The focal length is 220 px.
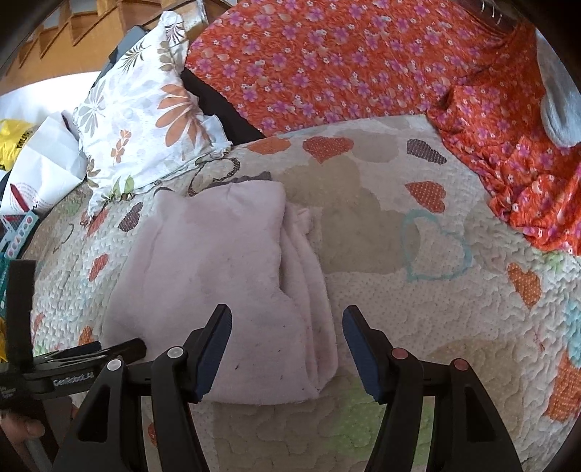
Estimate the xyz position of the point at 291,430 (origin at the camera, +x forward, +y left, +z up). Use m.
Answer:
(0.123, -0.004, -0.130)

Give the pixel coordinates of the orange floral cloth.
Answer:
(345, 61)

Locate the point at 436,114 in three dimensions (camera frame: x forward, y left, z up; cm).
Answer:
(34.6, -33.4, 30.2)

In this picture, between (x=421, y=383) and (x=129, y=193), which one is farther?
(x=129, y=193)

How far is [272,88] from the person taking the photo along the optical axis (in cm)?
38.5

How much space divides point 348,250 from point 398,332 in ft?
0.315

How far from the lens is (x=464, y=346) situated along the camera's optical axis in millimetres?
130

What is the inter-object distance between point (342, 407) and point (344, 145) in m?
0.362

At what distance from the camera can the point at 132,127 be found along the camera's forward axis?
1.137 ft

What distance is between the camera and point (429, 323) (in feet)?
0.509

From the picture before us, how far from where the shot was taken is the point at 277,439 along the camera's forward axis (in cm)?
11.9

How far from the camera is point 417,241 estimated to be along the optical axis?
0.684 ft

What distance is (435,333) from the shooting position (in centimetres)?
14.8

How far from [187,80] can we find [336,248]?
0.480m

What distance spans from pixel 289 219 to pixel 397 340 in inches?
5.95

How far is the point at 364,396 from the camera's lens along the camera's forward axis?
0.428ft

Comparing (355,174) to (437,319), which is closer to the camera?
(437,319)

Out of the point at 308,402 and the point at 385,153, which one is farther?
the point at 385,153
